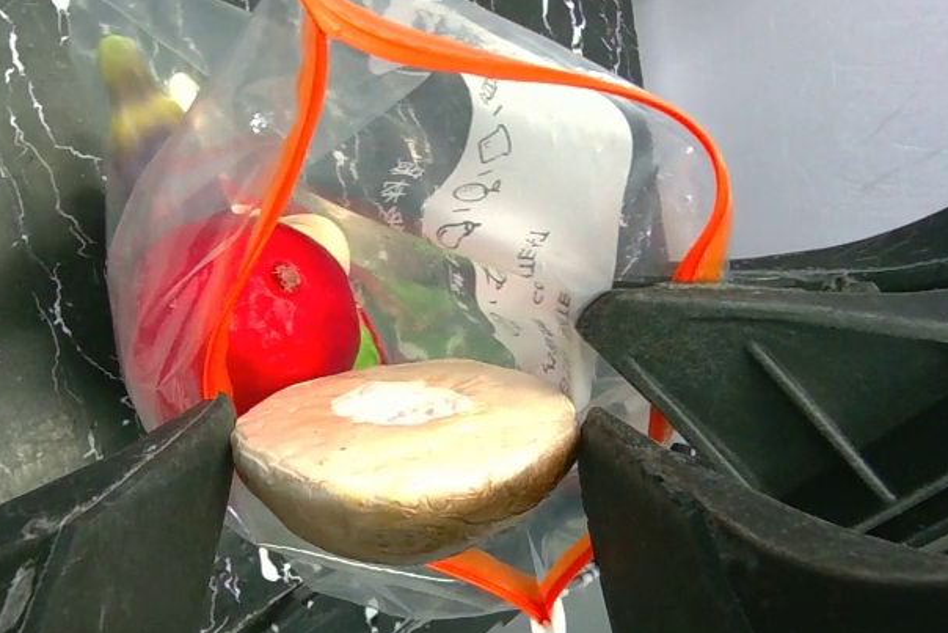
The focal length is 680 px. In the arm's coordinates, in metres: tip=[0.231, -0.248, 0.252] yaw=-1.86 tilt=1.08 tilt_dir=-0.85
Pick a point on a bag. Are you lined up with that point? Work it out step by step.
Bag: at (515, 182)
Where the gripper would land, going straight down: (404, 417)
Gap right in the picture: about 0.014 m
Gap up in the picture: about 0.050 m
Picture right, in the arm's axes = (cos(yaw), sin(yaw)) = (cos(-1.86), sin(-1.86)) = (-0.285, -0.958)
Picture up, in the arm's axes = (-sin(yaw), cos(yaw)) = (0.958, -0.285)
Move = gap right * picture right + gap up * picture up = 0.014 * (-0.285, -0.958) + 0.050 * (0.958, -0.285) = (0.044, -0.028) m
Target = tip + move = (0.231, -0.248) + (0.044, -0.028) = (0.275, -0.276) m
Length of the move = sqrt(0.044^2 + (-0.028)^2) = 0.052 m
Lined up (within 0.02 m)? 0.052 >= 0.02, so no
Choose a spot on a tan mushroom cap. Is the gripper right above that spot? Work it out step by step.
Tan mushroom cap: at (399, 454)
Where the gripper would land, going straight down: (404, 417)
Gap right in the picture: about -0.023 m
Gap up in the picture: about -0.001 m
Picture right, in the arm's axes = (cos(yaw), sin(yaw)) = (cos(-1.86), sin(-1.86)) = (-0.285, -0.958)
Picture up, in the arm's axes = (-sin(yaw), cos(yaw)) = (0.958, -0.285)
Move = gap right * picture right + gap up * picture up = -0.023 * (-0.285, -0.958) + (-0.001) * (0.958, -0.285) = (0.006, 0.022) m
Target = tip + move = (0.231, -0.248) + (0.006, 0.022) = (0.237, -0.226) m
Length of the move = sqrt(0.006^2 + 0.022^2) = 0.023 m
Lined up (within 0.02 m)? 0.023 >= 0.02, so no
